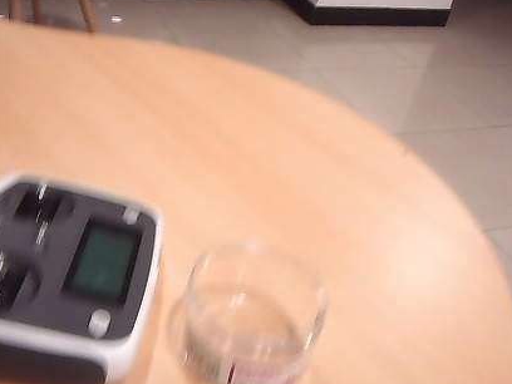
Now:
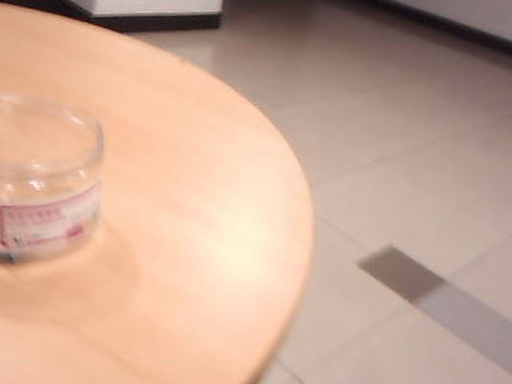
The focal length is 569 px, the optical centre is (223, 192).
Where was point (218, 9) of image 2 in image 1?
[448, 7]
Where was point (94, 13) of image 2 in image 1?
[317, 4]
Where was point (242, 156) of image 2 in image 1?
[453, 293]
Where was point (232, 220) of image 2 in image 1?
[433, 383]
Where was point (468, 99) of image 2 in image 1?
out of view
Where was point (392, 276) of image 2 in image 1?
out of view
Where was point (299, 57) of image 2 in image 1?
out of view
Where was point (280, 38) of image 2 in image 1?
out of view
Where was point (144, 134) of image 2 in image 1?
[358, 251]
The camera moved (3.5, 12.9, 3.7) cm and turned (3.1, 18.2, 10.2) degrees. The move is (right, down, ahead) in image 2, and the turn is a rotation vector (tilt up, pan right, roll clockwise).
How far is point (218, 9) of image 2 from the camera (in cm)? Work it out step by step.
In image 1: (448, 7)
Lens distortion: small
With the camera's turn undone = (448, 7) rotated by (-3.1, -18.2, -10.2) degrees = (225, 32)
Disparity in y = 32 - 9 = 23 px
Pixels from centre = 32 - 192 = -160 px
Depth = (focal length × move down - pixels from centre × move ahead) / disparity = (569 × 12.9 - (-160) × 3.7) / 23 = (7340.1 - (-592)) / 23 = 7932.1 / 23 = 344.9 cm
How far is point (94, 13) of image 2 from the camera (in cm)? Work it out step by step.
In image 1: (317, 4)
Lens distortion: small
With the camera's turn undone = (317, 4) rotated by (-3.1, -18.2, -10.2) degrees = (104, 39)
Disparity in y = 39 - 13 = 26 px
Pixels from centre = 39 - 192 = -153 px
Depth = (focal length × move down - pixels from centre × move ahead) / disparity = (569 × 12.9 - (-153) × 3.7) / 26 = (7340.1 - (-566.1)) / 26 = 7906.2 / 26 = 304.1 cm
